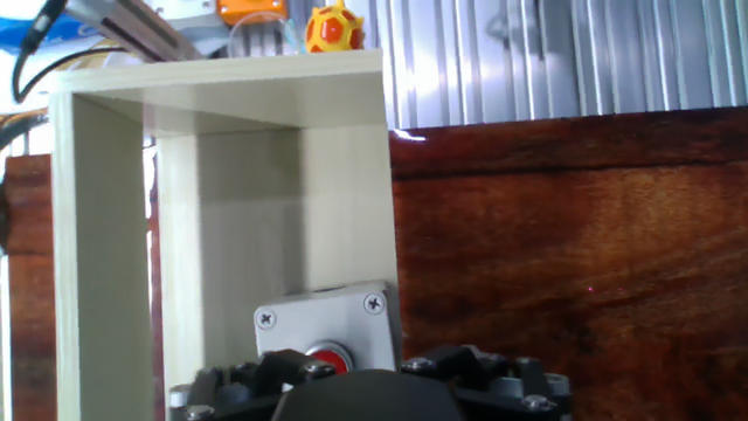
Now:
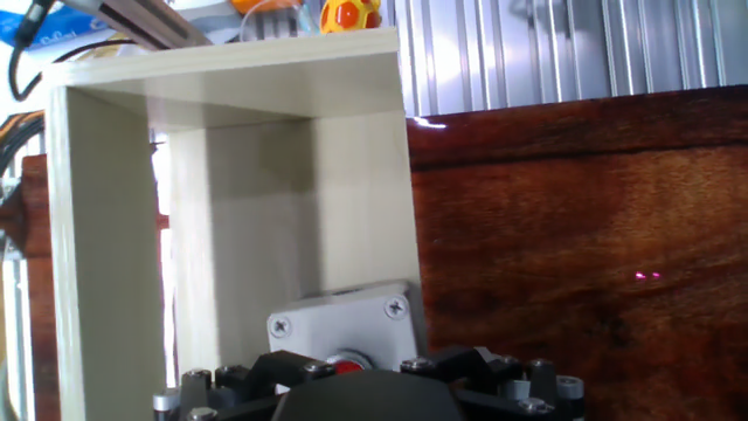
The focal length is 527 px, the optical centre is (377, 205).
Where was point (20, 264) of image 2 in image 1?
[2, 261]
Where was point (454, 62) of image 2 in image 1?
[433, 78]
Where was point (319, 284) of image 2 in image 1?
[303, 282]
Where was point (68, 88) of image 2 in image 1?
[73, 94]
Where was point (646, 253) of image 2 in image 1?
[612, 264]
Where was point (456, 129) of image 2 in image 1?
[435, 142]
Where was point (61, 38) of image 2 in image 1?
[47, 42]
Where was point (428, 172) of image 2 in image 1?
[408, 182]
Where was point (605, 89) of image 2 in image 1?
[575, 108]
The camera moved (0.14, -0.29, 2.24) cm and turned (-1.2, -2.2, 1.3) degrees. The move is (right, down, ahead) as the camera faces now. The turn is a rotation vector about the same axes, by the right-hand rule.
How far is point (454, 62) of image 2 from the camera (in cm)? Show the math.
Match in image 1: (433, 78)
Lens distortion: small
With the camera's turn undone = (433, 78) rotated by (1.2, 2.2, -1.3) degrees = (451, 64)
Disparity in x = 451 - 454 = -3 px, too small to triangulate
Depth by eye ≈ 60.6 cm
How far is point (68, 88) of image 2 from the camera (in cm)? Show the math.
Match in image 1: (73, 94)
Lens distortion: small
With the camera's turn undone = (73, 94) rotated by (1.2, 2.2, -1.3) degrees = (96, 91)
Disparity in x = 96 - 68 = 28 px
Pixels from centre = 96 - 377 = -281 px
Depth = (focal length · move right - pixels from centre · move ahead) / disparity = (527 · 0.14 - (-281) · 2.24) / 28 = (73.78 - (-629.44)) / 28 = 703.22 / 28 = 25.1 cm
